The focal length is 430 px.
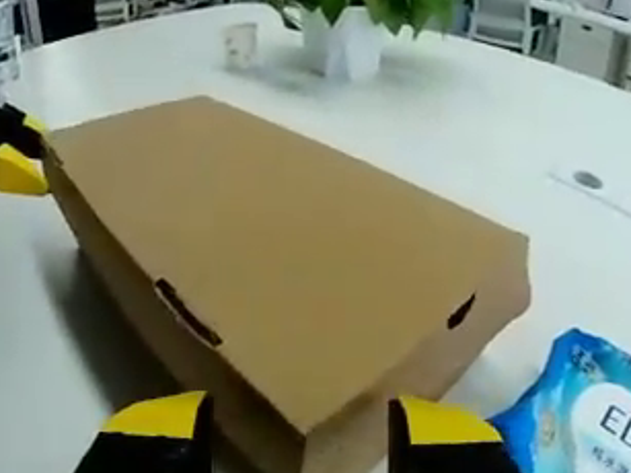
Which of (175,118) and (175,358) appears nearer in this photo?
(175,358)

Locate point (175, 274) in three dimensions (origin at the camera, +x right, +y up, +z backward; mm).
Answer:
(-48, -14, -145)

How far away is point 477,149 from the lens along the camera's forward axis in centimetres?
49.0

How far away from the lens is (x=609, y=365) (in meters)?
0.194

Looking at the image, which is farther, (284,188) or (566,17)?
(566,17)

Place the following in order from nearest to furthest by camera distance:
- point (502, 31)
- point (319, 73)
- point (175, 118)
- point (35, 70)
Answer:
1. point (175, 118)
2. point (319, 73)
3. point (35, 70)
4. point (502, 31)

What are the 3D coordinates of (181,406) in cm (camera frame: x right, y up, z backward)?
(-3.1, -4.1, -9.6)

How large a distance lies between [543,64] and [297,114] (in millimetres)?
712

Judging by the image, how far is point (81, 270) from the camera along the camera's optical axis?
1.021ft

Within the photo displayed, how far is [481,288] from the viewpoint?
0.153 m

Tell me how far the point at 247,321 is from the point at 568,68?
3298 mm

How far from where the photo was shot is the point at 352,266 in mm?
156

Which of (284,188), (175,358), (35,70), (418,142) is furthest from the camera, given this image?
(35,70)

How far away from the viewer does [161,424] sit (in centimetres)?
8.8

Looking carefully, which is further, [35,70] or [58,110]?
[35,70]

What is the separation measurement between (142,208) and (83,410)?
13.3cm

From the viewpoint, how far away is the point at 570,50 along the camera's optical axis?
8.212 ft

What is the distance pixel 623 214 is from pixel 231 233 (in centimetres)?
41.5

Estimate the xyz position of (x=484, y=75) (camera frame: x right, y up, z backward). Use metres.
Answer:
(0.335, 0.310, -0.770)

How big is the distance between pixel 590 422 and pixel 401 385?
12.5 cm

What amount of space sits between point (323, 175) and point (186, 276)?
0.093m

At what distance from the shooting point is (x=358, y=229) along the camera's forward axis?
175mm

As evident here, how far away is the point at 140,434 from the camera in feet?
0.272
